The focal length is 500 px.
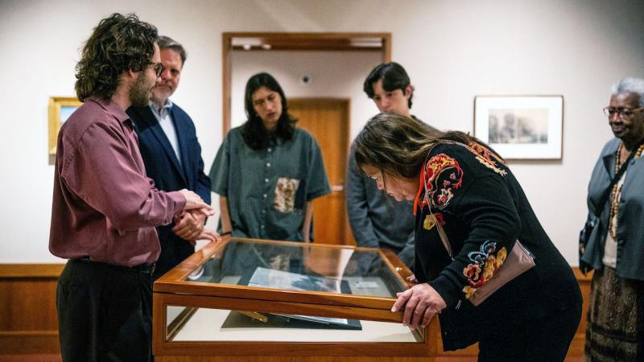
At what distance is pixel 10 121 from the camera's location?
374cm

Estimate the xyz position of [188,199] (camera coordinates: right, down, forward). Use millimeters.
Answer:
(-450, 64, 1679)

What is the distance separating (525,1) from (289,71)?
380 centimetres

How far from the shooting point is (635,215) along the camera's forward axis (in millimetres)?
2457

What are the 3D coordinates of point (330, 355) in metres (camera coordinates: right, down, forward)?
(0.02, 0.48, 1.36)

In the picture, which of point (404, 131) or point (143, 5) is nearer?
point (404, 131)

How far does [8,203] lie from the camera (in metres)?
3.77

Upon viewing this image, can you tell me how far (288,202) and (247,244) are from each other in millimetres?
566

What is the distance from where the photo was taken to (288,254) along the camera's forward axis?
2053mm

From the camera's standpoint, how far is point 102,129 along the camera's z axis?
55.7 inches

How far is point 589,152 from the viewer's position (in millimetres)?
3830

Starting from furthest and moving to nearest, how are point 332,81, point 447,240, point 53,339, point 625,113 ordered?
1. point 332,81
2. point 53,339
3. point 625,113
4. point 447,240

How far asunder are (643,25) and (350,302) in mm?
3751

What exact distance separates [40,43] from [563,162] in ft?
13.3

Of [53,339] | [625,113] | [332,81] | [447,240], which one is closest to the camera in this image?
[447,240]

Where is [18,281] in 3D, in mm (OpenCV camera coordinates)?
(-2267, 750, 3717)

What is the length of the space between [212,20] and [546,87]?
8.51 feet

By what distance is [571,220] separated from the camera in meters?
3.84

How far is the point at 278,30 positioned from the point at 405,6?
98cm

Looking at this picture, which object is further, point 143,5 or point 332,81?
point 332,81

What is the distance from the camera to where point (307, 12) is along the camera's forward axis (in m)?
3.77

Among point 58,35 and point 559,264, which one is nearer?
point 559,264

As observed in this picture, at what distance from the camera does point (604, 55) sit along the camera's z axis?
3789 mm
